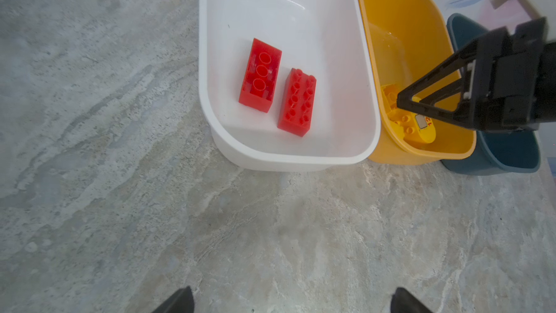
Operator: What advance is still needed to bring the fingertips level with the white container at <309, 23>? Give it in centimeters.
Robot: 27.9 cm.
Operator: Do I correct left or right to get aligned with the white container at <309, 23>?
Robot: Right.
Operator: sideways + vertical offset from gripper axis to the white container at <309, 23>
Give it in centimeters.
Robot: Right 2.9 cm, then up 14.0 cm.
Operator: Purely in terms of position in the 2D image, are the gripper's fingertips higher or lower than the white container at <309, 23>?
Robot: Lower.
